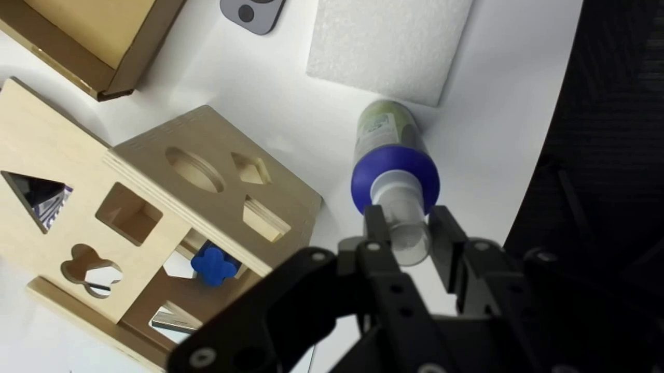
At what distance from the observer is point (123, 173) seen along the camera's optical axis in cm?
22.4

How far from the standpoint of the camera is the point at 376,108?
0.307 meters

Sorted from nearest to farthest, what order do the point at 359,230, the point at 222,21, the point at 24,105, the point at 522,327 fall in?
the point at 522,327
the point at 24,105
the point at 222,21
the point at 359,230

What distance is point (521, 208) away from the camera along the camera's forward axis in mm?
1163

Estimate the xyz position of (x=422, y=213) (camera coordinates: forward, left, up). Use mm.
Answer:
(175, -40, -12)

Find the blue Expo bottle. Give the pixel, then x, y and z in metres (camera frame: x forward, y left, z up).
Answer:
(389,156), at (0.207, -0.030, 0.017)

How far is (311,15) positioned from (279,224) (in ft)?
0.559

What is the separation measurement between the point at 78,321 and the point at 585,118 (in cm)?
121.1

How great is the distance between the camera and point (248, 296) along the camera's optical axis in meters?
0.101

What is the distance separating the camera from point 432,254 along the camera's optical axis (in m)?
0.162

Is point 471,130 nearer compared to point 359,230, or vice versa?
point 471,130

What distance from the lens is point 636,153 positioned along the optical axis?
1081 mm

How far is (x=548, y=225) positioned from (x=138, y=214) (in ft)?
3.844

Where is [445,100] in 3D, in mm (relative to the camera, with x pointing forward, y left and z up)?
(328, -96, 76)

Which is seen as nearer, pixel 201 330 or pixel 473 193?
pixel 201 330

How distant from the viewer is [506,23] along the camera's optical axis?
0.986 ft

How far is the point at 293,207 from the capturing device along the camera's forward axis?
320 millimetres

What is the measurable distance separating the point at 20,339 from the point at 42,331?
0.042 meters
